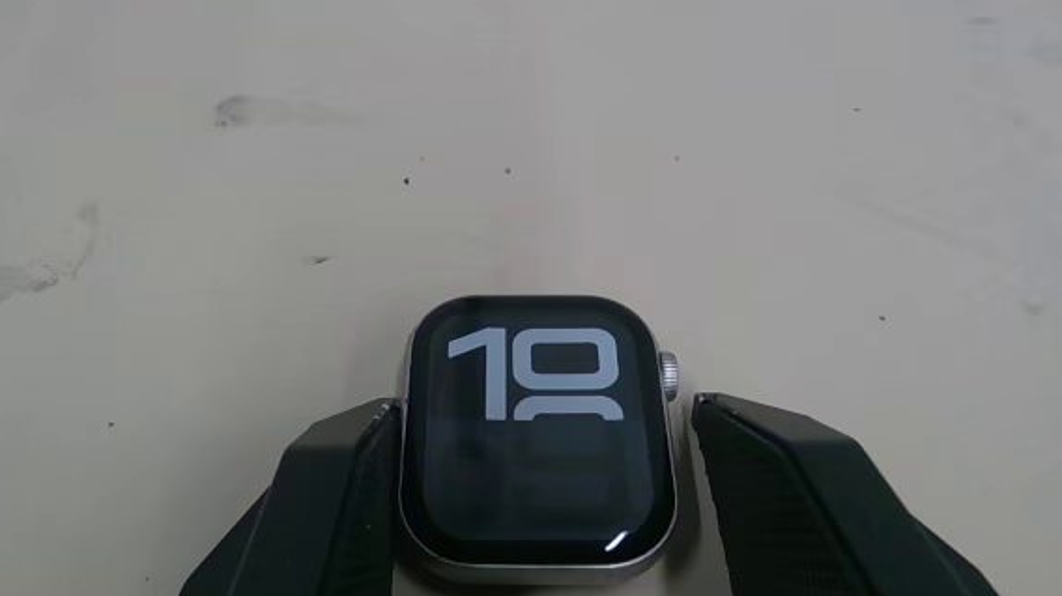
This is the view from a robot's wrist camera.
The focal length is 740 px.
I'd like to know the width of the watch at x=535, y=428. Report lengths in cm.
Probably around 3.3 centimetres.

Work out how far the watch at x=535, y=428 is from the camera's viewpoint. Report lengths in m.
Looks like 0.092 metres.

